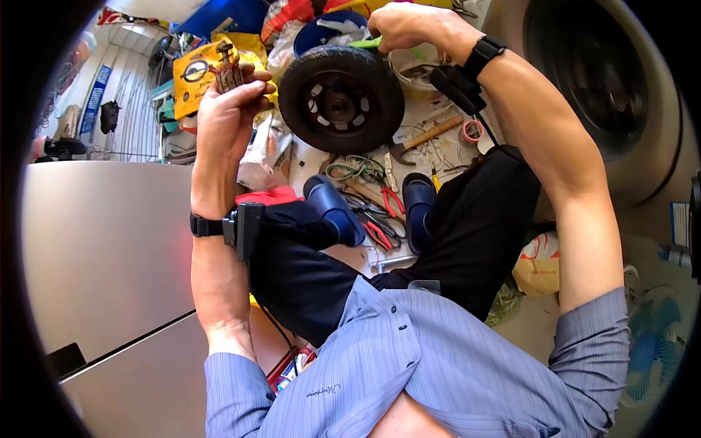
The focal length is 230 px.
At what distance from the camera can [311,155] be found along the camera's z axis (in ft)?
2.74

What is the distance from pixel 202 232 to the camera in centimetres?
21.3

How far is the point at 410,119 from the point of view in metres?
0.74

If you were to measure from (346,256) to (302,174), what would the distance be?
0.36m

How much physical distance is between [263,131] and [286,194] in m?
0.24

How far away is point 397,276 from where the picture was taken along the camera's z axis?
46.6cm

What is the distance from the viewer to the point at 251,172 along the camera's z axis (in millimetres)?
729

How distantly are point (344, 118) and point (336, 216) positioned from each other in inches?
12.05

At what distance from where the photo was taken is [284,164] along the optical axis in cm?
81.6

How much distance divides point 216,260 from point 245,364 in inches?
5.12

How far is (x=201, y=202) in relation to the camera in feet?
0.68

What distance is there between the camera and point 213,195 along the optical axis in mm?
213

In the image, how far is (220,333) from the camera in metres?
0.23

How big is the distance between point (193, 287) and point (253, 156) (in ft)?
1.80

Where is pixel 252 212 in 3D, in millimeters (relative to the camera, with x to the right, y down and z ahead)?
(-124, -16, 227)

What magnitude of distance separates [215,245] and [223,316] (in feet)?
0.34

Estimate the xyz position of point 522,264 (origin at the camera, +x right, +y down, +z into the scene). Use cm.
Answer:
(49.6, 11.9, 57.8)

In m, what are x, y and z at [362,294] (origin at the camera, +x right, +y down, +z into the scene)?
(-0.005, 0.123, 0.395)
